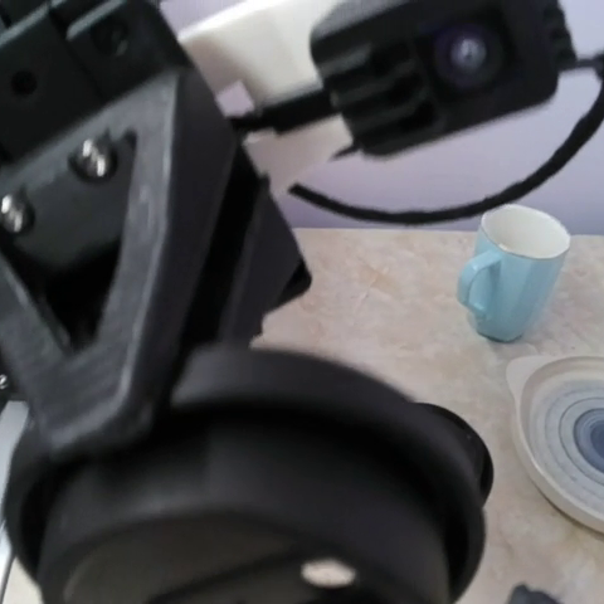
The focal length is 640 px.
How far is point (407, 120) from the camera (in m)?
0.135
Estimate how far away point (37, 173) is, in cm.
12.9
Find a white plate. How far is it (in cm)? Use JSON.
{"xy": [575, 402], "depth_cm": 51.9}
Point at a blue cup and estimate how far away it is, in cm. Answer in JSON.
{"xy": [507, 279], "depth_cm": 53.6}
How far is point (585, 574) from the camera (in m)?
0.408
